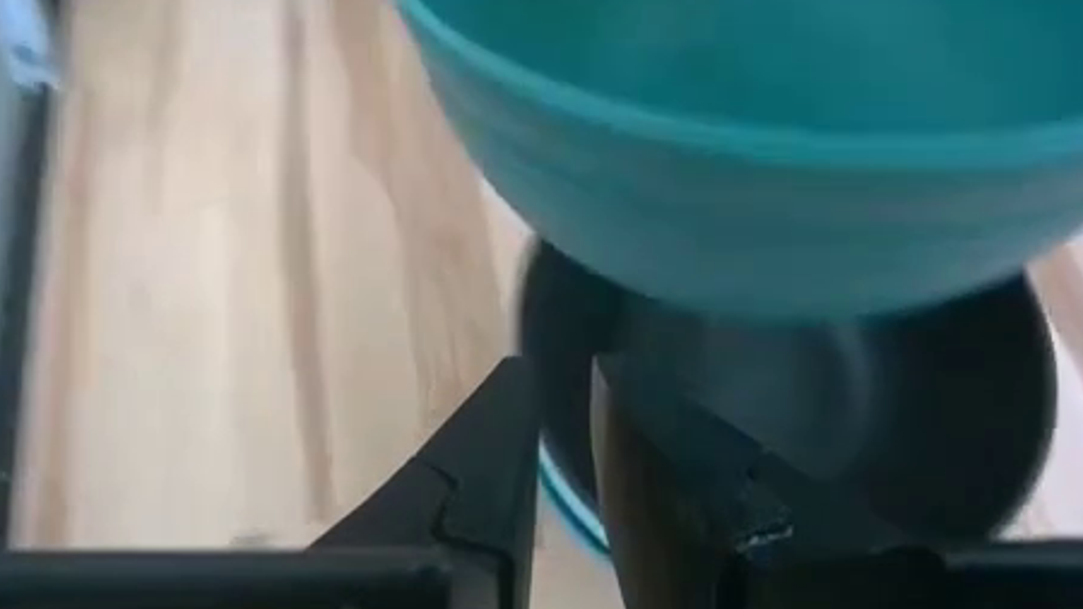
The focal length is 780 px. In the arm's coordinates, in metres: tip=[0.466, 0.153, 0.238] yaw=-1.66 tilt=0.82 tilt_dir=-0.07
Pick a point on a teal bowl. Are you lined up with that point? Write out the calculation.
Teal bowl: pixel (983, 15)
Spot straight below the gripper: (522, 550)
Offset right in the picture ≈ 0.107 m
Offset up in the picture ≈ 0.101 m
Picture right, in the arm's axes = (cos(yaw), sin(yaw)) = (cos(-1.66), sin(-1.66)) = (-0.089, -0.996)
Picture up, in the arm's axes = (-sin(yaw), cos(yaw)) = (0.996, -0.089)
Move = offset right × picture right + offset up × picture up = 0.107 × (-0.089, -0.996) + 0.101 × (0.996, -0.089) = (0.091, -0.116) m
New position = tip + move = (0.466, 0.153) + (0.091, -0.116) = (0.557, 0.037) m
Distance to move = √(0.091² + (-0.116)²) = 0.147 m
Lined up (within 0.02 m)? 0.147 ≥ 0.02, so no
